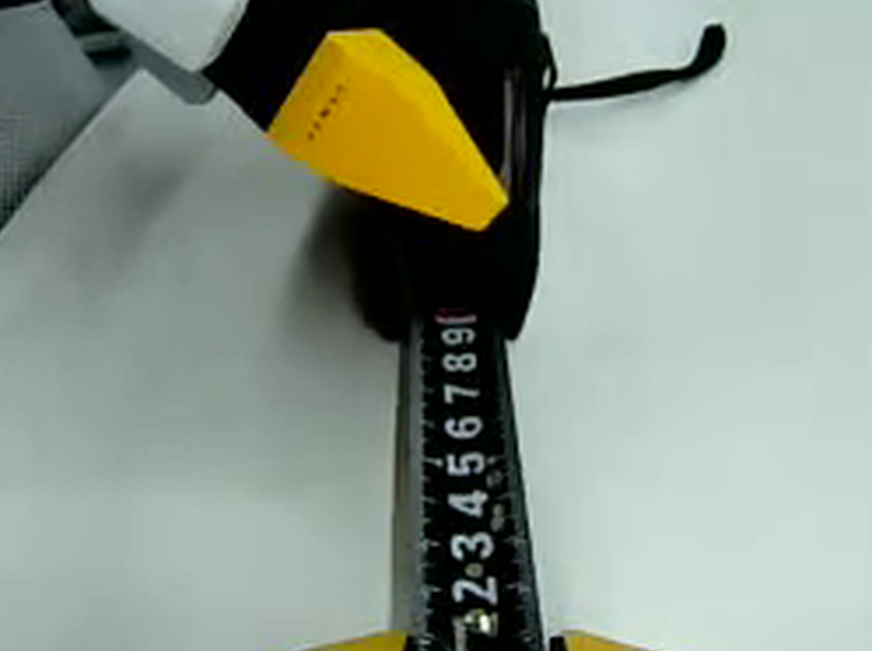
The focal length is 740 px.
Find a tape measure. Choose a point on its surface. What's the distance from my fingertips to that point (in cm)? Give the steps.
Where the fingertips would meet: pixel (508, 605), depth ≈ 12.5 cm
Tape measure: pixel (481, 638), depth ≈ 11.3 cm
Forward = object depth - fingertip depth = 11.3 - 12.5 = -1.2 cm
Right of the fingertips ≈ -0.5 cm
Down from the fingertips ≈ 0.0 cm
Distance = sqrt(forward^2 + right^2 + down^2) = sqrt((-1.2)^2 + (-0.5)^2 + 0.0^2) = 1.3 cm
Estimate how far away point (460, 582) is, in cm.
12.1
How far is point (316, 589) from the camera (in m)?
0.138
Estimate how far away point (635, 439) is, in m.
0.168
